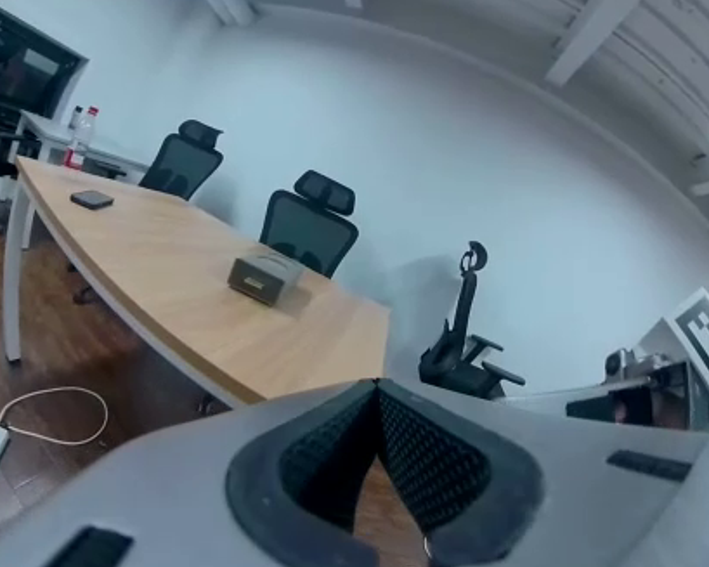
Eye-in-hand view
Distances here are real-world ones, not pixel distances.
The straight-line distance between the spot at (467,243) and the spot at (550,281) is 2 ft.
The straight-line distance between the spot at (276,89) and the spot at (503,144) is 6 ft.
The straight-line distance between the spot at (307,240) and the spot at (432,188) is 3 ft.
